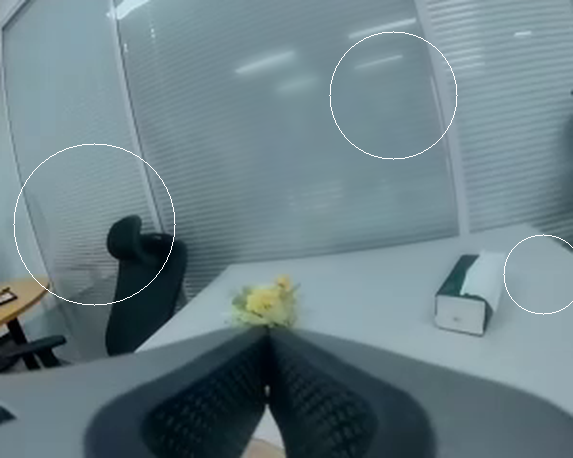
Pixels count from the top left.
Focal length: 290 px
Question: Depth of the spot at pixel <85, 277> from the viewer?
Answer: 136.2 cm or so.

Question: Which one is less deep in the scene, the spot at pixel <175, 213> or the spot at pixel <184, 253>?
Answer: the spot at pixel <184, 253>

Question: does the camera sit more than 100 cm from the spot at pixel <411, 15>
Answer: No

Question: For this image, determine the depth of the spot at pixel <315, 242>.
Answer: Depth: 95.7 cm.

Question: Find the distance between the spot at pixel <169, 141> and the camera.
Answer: I'd estimate 98.5 cm.

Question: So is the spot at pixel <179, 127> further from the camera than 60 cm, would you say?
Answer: Yes

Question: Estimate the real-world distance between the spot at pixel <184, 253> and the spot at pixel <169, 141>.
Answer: That's roughly 43.2 cm.

